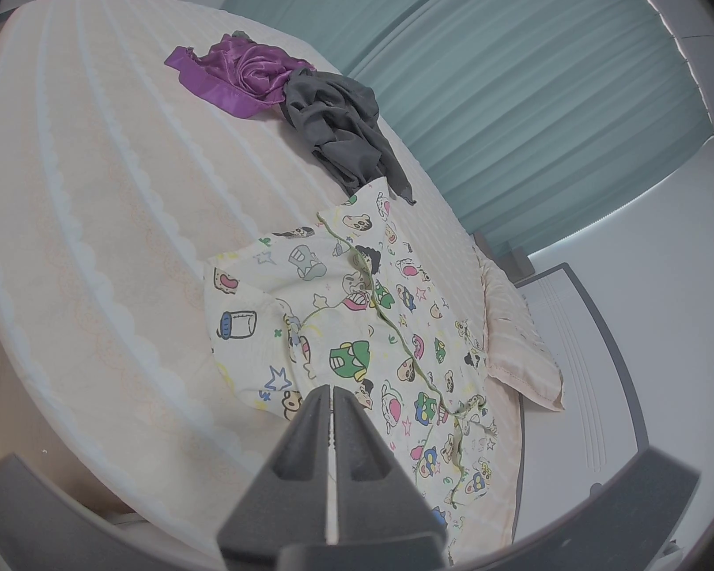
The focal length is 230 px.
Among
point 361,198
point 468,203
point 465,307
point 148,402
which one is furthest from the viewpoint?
point 468,203

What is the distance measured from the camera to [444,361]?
41.7cm

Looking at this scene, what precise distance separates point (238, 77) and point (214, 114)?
9.7 cm

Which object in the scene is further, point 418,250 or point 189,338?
point 418,250

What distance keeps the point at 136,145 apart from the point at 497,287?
110.7 cm

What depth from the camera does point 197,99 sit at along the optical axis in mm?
219

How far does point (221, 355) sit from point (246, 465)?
87mm

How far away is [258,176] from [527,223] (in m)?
1.771

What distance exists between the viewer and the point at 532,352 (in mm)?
663

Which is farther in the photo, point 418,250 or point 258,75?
point 418,250

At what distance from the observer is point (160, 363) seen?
118 millimetres

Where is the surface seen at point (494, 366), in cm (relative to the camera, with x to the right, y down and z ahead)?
(41.2, 24.0, 61.3)

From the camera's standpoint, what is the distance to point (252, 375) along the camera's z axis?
15.2 cm

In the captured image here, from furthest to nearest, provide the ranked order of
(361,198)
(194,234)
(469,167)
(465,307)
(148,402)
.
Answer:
(469,167)
(465,307)
(361,198)
(194,234)
(148,402)

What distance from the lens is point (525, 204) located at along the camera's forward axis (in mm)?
1317

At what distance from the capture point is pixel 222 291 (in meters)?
0.158

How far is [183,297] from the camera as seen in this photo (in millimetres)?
146

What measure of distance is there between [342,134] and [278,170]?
6.26 inches

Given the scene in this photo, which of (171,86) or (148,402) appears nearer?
(148,402)

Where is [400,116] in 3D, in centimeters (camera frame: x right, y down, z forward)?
(31.0, -108.5, 125.8)

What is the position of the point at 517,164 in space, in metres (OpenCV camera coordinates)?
(1.035, -0.743, 1.179)

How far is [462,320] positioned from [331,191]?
45.8 cm

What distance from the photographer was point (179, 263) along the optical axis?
0.153 metres
